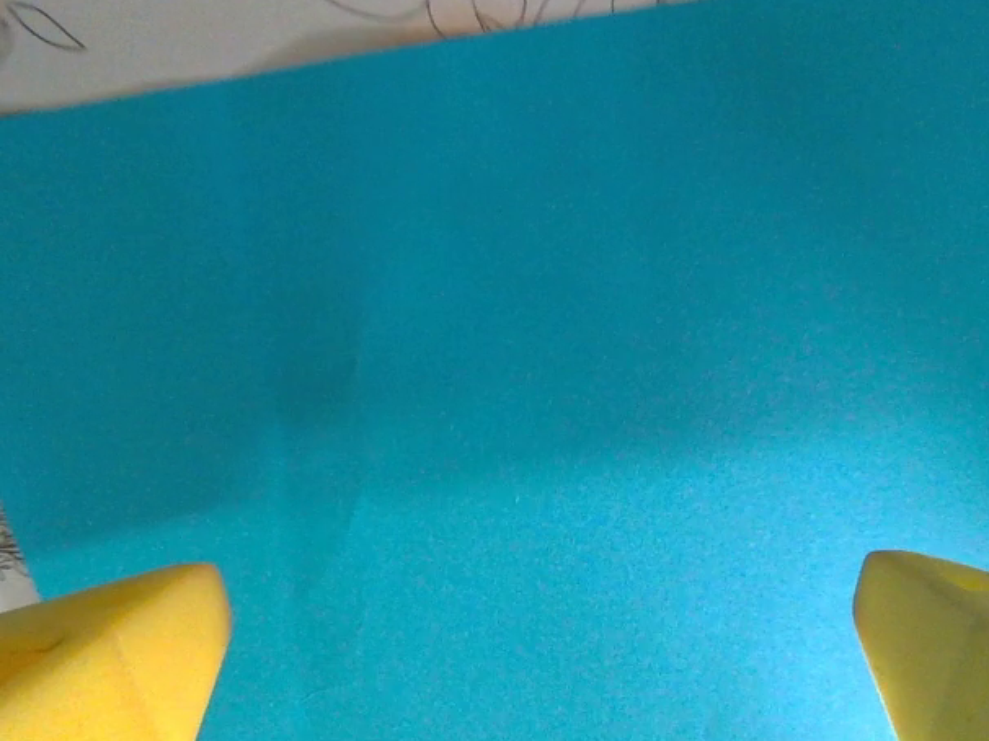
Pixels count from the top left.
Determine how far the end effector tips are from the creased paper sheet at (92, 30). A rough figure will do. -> Looks like 11 centimetres.
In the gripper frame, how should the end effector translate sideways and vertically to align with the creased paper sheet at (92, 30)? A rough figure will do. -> Move 7 centimetres left and 7 centimetres up.
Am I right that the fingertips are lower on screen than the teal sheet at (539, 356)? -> Yes.
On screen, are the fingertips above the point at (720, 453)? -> No.
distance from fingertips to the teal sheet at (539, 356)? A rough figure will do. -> The gap is 4 centimetres.
